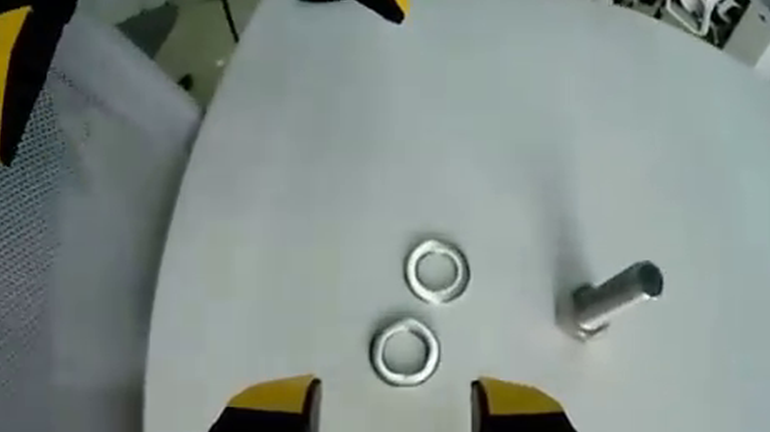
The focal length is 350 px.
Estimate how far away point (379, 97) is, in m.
0.249
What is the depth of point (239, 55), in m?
0.283
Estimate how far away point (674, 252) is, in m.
0.191
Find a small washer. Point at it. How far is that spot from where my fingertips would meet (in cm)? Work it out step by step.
Where the fingertips would meet: pixel (392, 389), depth ~ 12.5 cm
Small washer: pixel (405, 327), depth ~ 17.5 cm
Ahead = object depth - fingertip depth = 17.5 - 12.5 = 5.0 cm
Right of the fingertips ~ 0.8 cm
Down from the fingertips ~ -1.1 cm
Distance = sqrt(ahead**2 + right**2 + down**2) = sqrt(5.0**2 + 0.8**2 + (-1.1)**2) = 5.2 cm
